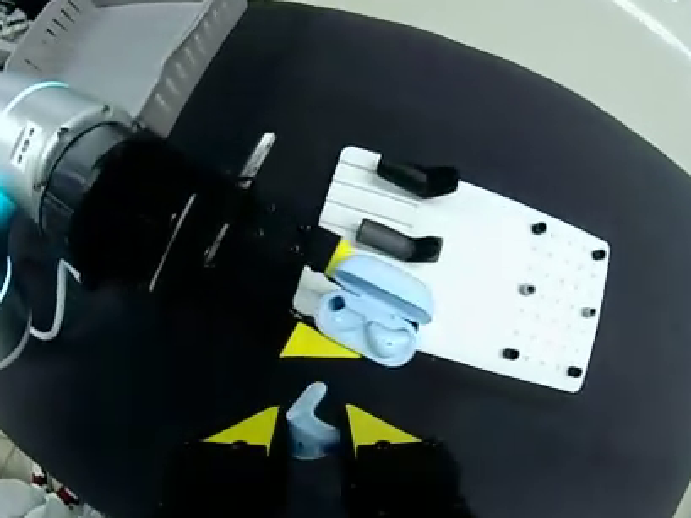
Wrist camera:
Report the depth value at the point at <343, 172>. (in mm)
315 millimetres
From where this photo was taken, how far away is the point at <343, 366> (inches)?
11.6 inches
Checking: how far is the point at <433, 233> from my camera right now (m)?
0.307 metres
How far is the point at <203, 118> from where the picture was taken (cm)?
33.3 centimetres
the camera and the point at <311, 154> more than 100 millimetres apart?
yes
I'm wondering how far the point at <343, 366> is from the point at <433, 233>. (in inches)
5.5 inches
